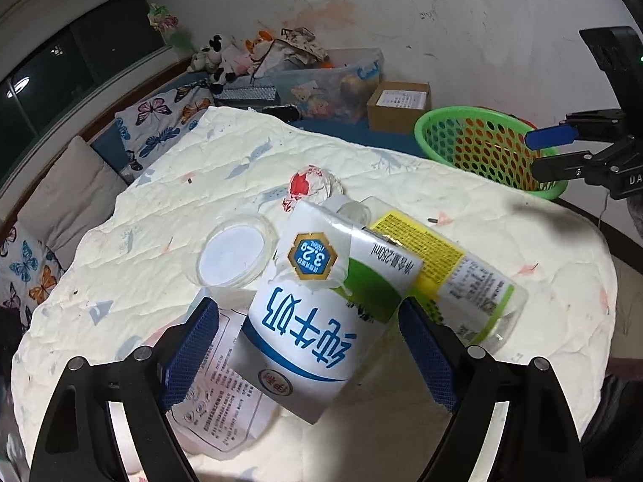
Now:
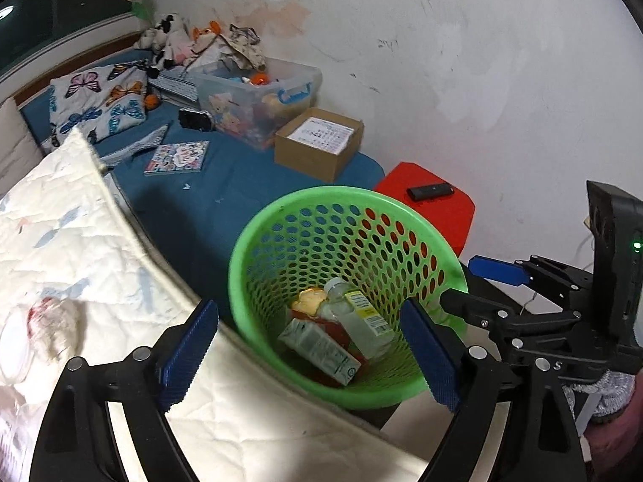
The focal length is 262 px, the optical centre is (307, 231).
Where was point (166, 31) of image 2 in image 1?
[218, 49]
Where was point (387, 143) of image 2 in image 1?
[453, 97]
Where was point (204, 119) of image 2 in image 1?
[291, 111]
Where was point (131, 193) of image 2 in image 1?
hidden
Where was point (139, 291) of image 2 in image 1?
[382, 159]
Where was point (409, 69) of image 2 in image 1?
[452, 32]
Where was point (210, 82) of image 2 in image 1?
[288, 76]
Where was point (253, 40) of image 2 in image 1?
[309, 38]
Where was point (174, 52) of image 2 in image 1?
[232, 65]
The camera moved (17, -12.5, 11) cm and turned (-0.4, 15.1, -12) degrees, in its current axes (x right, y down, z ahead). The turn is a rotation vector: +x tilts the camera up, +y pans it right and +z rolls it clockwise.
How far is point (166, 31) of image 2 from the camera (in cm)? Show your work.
Match in image 1: (218, 49)
Lens distortion: too large to triangulate
Estimated depth ~ 93.4 cm
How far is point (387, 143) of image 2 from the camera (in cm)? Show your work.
Match in image 1: (453, 97)
Lens distortion: too large to triangulate
Estimated depth ~ 84.1 cm
